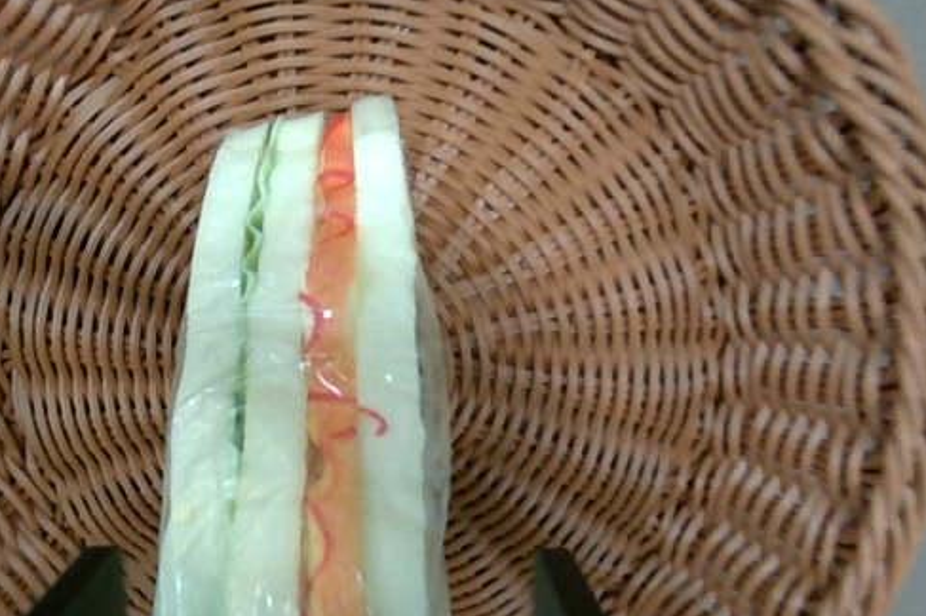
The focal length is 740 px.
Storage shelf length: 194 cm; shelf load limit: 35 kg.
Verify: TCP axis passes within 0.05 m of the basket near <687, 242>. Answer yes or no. no
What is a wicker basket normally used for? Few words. Holding or carrying things
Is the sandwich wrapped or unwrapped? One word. Wrapped
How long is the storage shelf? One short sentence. The storage shelf is 194 cm long.
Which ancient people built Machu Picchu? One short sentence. The Inca built Machu Picchu.
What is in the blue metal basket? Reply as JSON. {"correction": "the basket is brown wicker, not blue metal", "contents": "a sandwich"}
